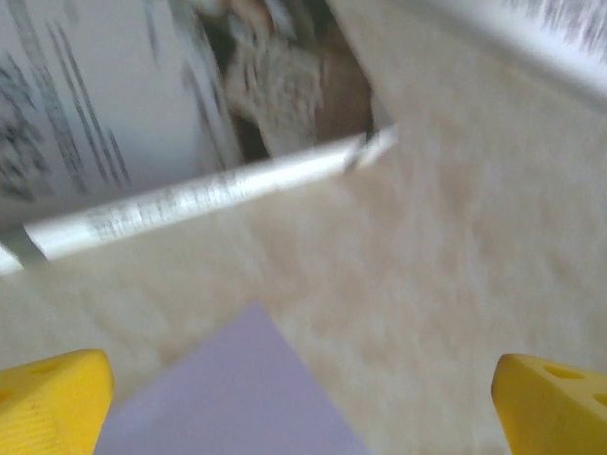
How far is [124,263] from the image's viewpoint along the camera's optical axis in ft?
0.75

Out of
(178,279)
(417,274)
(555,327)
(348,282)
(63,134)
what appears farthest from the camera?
(555,327)

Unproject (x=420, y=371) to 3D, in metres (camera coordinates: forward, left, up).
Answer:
(0.276, -0.085, -0.105)

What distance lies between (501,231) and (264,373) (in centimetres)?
25.3

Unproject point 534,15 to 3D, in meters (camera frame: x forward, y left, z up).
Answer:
(0.439, -0.264, 0.243)

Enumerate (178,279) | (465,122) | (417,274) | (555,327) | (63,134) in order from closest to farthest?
(63,134) < (178,279) < (417,274) < (555,327) < (465,122)

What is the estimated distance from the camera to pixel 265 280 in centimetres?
25.7

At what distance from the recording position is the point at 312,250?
27.8cm

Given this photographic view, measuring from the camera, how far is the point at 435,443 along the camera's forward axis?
0.26m

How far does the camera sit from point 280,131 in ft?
0.83

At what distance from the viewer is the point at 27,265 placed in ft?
0.68

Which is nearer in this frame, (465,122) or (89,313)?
(89,313)

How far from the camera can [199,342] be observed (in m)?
0.23

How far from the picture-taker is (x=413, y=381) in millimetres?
272

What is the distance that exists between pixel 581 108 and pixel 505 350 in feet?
1.15

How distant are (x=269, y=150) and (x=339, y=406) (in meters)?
0.17

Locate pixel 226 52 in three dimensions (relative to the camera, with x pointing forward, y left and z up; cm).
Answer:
(25.7, 5.2, 11.8)

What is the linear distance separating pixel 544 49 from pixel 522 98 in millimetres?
90

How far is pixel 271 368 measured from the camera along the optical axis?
240 mm

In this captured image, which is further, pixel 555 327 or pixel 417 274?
pixel 555 327

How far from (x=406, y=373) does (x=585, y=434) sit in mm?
218

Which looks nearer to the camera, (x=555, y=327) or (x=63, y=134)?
(x=63, y=134)

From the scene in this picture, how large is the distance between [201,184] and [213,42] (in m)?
0.10
